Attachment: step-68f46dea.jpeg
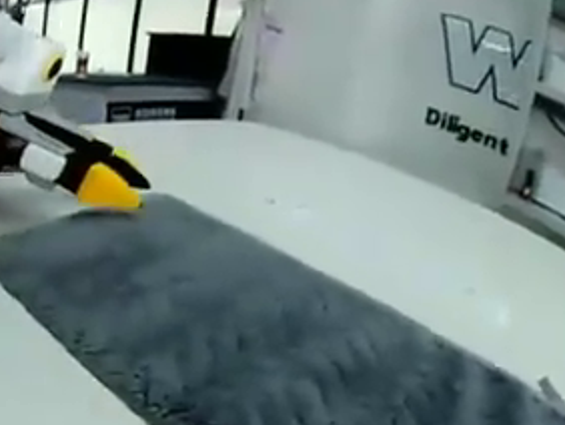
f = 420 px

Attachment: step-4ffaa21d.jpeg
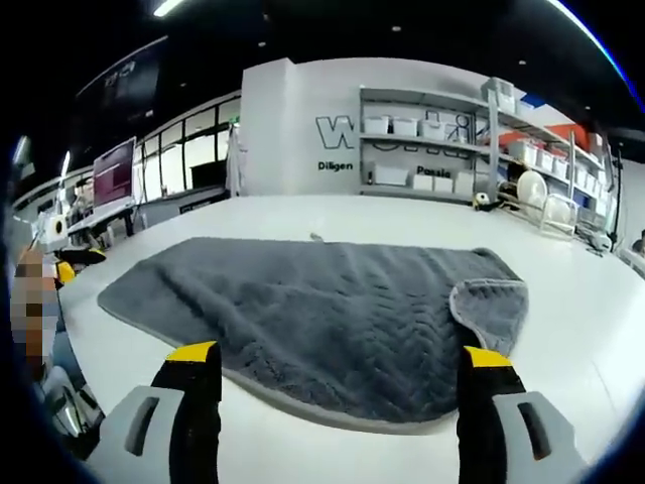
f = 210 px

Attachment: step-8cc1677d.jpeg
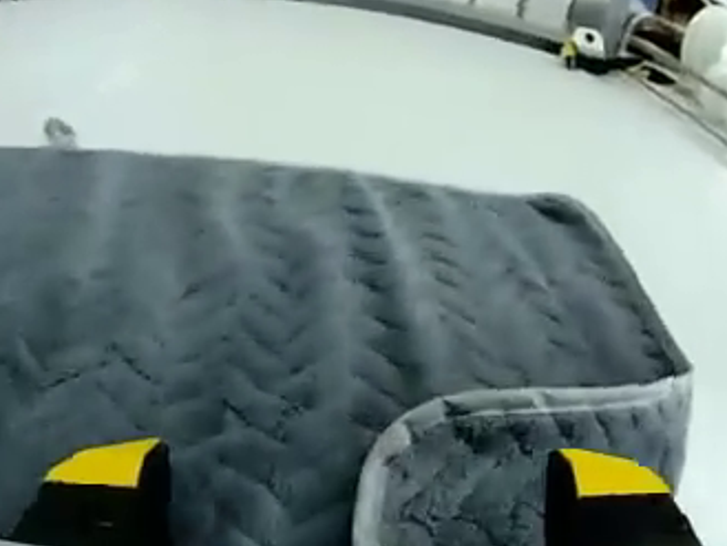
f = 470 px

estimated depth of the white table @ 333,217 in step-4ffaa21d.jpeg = 64.3 cm
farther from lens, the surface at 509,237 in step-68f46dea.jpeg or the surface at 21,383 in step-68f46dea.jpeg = the surface at 509,237 in step-68f46dea.jpeg
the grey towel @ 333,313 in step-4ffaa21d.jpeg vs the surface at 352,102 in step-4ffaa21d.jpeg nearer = the grey towel @ 333,313 in step-4ffaa21d.jpeg
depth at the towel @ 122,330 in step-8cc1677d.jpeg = 16.1 cm
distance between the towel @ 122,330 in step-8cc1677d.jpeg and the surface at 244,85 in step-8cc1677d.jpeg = 30.7 cm
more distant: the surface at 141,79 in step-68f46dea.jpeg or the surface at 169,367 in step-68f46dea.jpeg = the surface at 141,79 in step-68f46dea.jpeg
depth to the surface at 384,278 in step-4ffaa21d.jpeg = 28.5 cm
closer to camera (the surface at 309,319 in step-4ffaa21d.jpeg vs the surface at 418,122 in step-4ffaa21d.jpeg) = the surface at 309,319 in step-4ffaa21d.jpeg
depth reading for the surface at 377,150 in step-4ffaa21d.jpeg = 247.2 cm
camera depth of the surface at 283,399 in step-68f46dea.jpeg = 17.4 cm
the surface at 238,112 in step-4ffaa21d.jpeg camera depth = 292.0 cm
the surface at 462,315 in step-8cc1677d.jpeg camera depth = 20.2 cm
